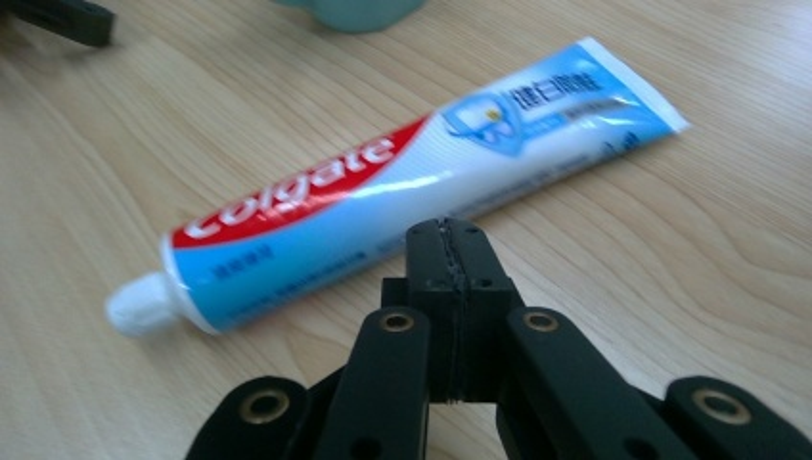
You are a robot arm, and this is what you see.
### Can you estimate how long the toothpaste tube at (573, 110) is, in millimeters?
It's 220 mm long.

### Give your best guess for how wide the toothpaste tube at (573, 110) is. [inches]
That'd be about 1.3 in.

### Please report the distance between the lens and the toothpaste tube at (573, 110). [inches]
6.1 in, roughly.

